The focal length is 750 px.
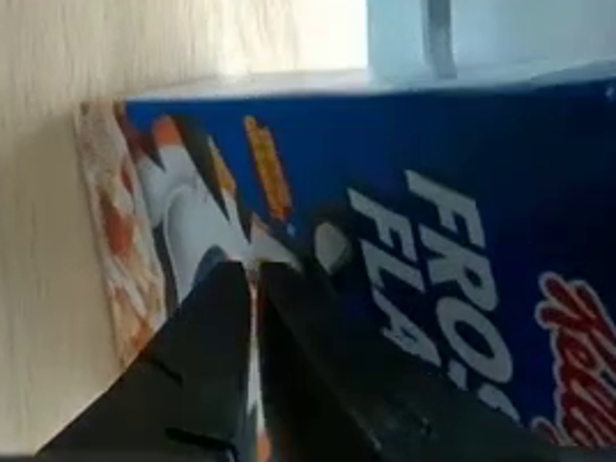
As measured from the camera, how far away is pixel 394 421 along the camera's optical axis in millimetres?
66

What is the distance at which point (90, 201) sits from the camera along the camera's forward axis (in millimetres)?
159

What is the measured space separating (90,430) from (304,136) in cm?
5.3

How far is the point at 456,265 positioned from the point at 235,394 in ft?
0.109

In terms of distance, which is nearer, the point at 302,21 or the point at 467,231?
the point at 467,231

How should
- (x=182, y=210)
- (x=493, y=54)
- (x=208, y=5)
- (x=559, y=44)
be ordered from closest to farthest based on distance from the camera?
(x=182, y=210), (x=208, y=5), (x=493, y=54), (x=559, y=44)

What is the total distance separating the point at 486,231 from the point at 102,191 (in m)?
0.092

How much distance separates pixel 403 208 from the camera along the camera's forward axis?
9.3 centimetres

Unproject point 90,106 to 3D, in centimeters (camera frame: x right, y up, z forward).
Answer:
(-4.5, 2.6, 15.1)

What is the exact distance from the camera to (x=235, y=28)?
0.179 metres

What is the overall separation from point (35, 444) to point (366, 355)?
0.108 m

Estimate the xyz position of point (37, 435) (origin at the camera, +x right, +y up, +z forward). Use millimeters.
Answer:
(-58, -44, 158)

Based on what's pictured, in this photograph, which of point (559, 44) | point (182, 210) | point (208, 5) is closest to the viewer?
point (182, 210)

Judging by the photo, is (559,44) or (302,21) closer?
(302,21)

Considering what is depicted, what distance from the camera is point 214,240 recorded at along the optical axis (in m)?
0.127

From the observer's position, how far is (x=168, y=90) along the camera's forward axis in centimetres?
14.5

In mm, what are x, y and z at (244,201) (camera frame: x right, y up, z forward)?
(-10, 5, 117)

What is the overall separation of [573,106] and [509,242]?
17mm

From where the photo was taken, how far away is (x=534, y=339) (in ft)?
0.283

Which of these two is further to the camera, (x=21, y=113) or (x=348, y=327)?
(x=21, y=113)

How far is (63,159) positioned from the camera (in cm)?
15.4

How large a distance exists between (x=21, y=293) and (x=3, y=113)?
0.038m

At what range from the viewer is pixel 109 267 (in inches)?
6.30
